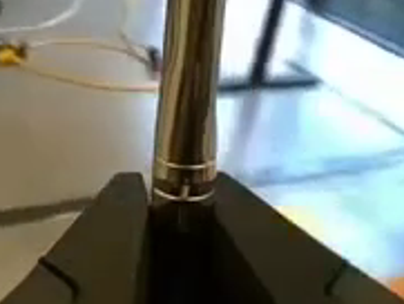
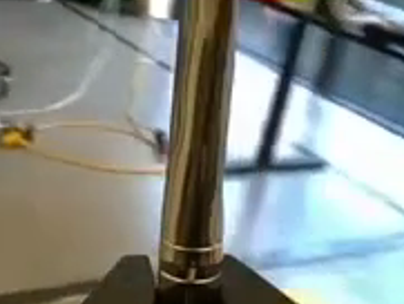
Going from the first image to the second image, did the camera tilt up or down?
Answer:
up
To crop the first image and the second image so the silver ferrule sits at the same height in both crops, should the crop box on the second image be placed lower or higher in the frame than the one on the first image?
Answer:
lower
